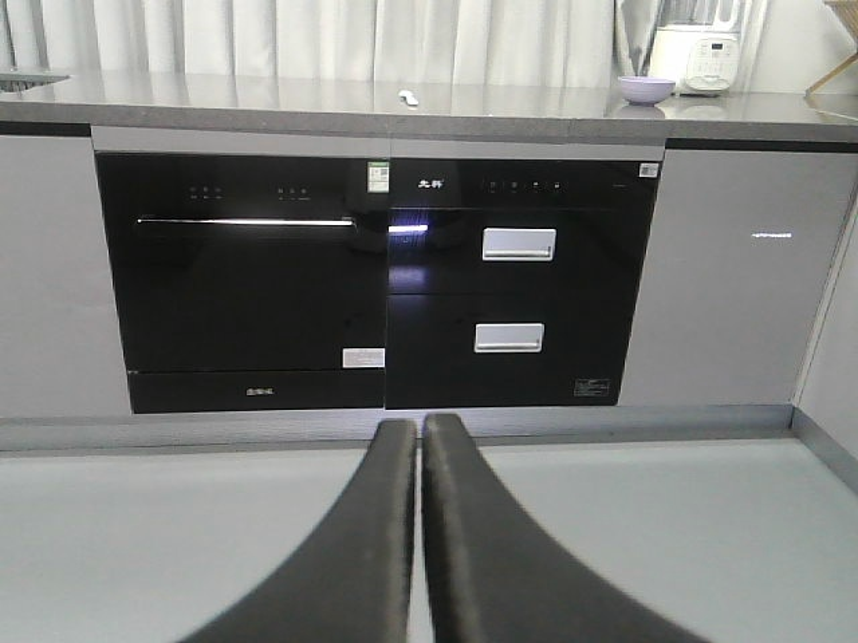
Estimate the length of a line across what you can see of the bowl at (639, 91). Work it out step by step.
Physical span ≈ 10.8 cm
Opposite edges: (621, 91), (670, 91)
Span in pixels = 670 - 621 = 49 px
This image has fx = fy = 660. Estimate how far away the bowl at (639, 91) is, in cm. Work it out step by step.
Distance = focal length * physical span / span in pixels = 660 * 10.8 / 49 = 145.5 cm
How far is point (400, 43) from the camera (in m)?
1.869
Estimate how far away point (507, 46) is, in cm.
190.3
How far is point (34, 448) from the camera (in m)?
1.563
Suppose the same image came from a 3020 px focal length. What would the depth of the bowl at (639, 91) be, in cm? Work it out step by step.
Distance = focal length * physical span / span in pixels = 3020 * 10.8 / 49 = 665.6 cm
